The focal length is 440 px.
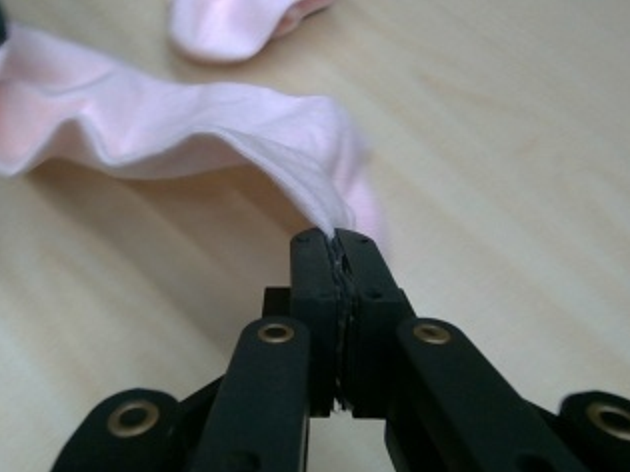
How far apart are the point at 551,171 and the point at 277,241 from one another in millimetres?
138

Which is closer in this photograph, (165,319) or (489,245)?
(165,319)

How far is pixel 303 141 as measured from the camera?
0.160 metres

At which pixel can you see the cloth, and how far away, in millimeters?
[169,123], 160 millimeters

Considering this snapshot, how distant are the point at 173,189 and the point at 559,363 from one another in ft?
0.533

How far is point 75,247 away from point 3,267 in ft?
0.074

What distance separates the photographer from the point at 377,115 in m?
0.200

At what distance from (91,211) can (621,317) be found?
215 mm

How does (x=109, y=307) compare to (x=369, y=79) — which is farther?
(x=369, y=79)

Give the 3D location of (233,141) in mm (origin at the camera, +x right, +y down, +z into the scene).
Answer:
(-22, -25, 115)

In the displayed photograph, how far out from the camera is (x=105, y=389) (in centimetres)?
13.0

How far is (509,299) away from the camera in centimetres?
17.8

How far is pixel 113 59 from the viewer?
0.180 m

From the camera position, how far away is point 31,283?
0.137m

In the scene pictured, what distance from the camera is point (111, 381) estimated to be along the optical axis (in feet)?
0.431

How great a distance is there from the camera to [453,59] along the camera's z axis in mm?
227

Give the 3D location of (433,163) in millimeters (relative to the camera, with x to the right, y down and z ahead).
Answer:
(52, -32, 197)

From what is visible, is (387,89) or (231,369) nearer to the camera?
(231,369)
